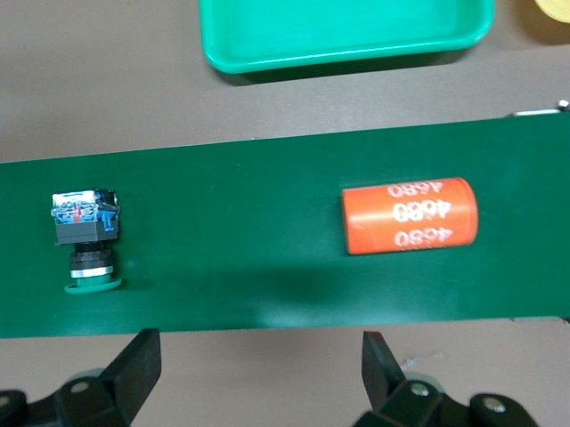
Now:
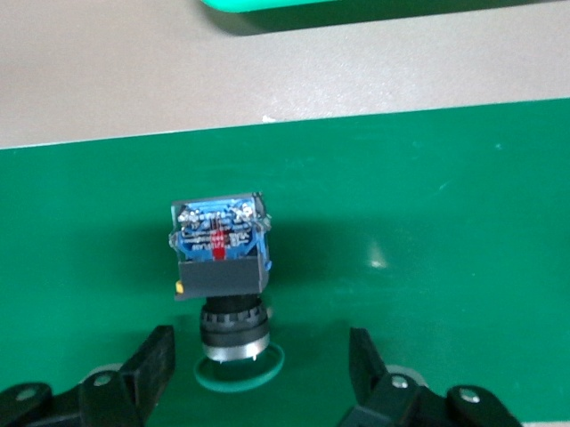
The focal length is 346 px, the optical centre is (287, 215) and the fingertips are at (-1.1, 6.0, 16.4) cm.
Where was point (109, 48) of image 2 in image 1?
[153, 93]
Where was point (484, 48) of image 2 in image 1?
[395, 93]
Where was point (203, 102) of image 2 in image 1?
[213, 128]
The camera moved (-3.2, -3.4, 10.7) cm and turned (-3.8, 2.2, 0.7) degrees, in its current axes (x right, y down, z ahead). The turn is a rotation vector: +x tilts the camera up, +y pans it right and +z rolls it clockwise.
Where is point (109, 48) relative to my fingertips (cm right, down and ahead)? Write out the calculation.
In image 1: (153, 93)
Lens distortion: small, but there's too little parallax to triangulate reliably
Depth by eye ~ 22.0 cm
Right of the camera ~ -11.5 cm
Down from the camera ~ -10.8 cm
Offset = (right, down, depth) - fingertips = (-11.5, -10.8, 22.0) - (-1.1, 6.0, 16.4) = (-10.4, -16.8, 5.6) cm
Would the fingertips close on that exact spot? no
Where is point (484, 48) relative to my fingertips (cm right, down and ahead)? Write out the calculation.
In image 1: (395, 93)
Lens distortion: small
Corrected for the turn = (395, 93) rotated by (3.8, -2.2, -0.7) degrees = (382, 67)
Parallax in x = 382 - 484 = -102 px
Pixels from centre = 382 - 287 = 95 px
Depth = (focal length * move right - pixels from centre * move ahead) / parallax = (346 * (-3.2) - 95 * 10.7) / (-102) = (-1107.2 - 1016.5) / (-102) = -2123.7 / (-102) = 20.8 cm
Right of the camera ~ 12.0 cm
Down from the camera ~ -10.2 cm
Offset = (right, down, depth) - fingertips = (12.0, -10.2, 20.8) - (-1.1, 6.0, 16.4) = (13.1, -16.2, 4.4) cm
Would the fingertips close on that exact spot? no
